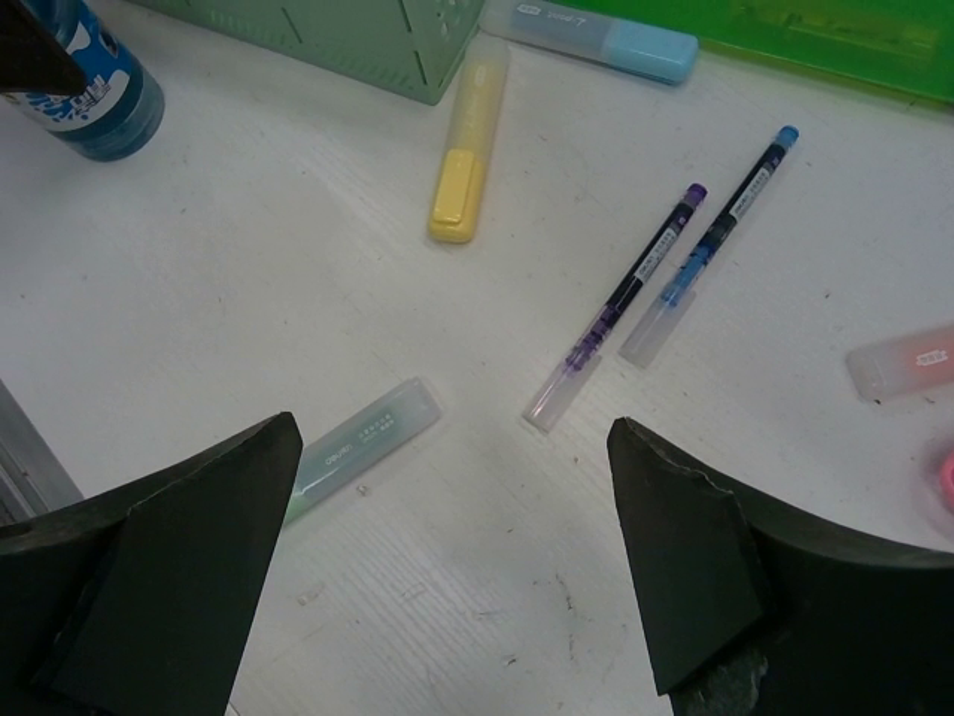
the light-blue highlighter at (637, 48) offset left or right of the fingertips: 87 mm to the right
the light-blue highlighter at (637, 48) along-axis offset from fingertips: 233 mm
depth of the purple pen at (582, 361): 271 mm
side shift to align with the purple pen at (582, 361): 54 mm to the right
the blue pen at (677, 297) side relative to gripper (left/right): right
the yellow highlighter at (458, 194) camera depth: 289 mm
end effector to the blue pen at (677, 297) axial: 116 mm
